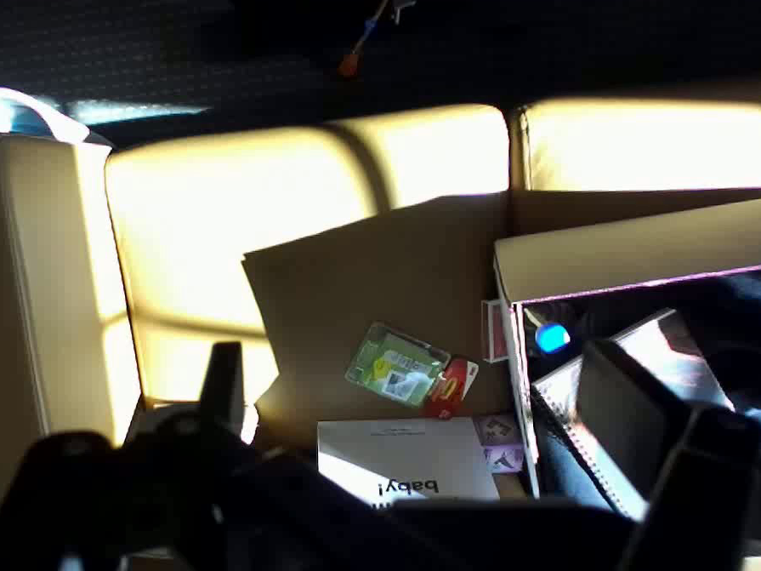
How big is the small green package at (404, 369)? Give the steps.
True span ~ 11.6 cm
Endpoints: (359, 349), (433, 382)
Span in the image = sqrt((433 - 359)**2 + (382 - 349)**2) = 81 px
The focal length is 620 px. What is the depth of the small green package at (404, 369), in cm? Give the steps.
Depth = focal length * true span / span in the image = 620 * 11.6 / 81 = 88.8 cm
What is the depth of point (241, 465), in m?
0.099
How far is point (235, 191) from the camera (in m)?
0.892
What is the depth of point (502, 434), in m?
0.898
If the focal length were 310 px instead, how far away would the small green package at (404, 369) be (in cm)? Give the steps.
Depth = focal length * true span / span in the image = 310 * 11.6 / 81 = 44.4 cm
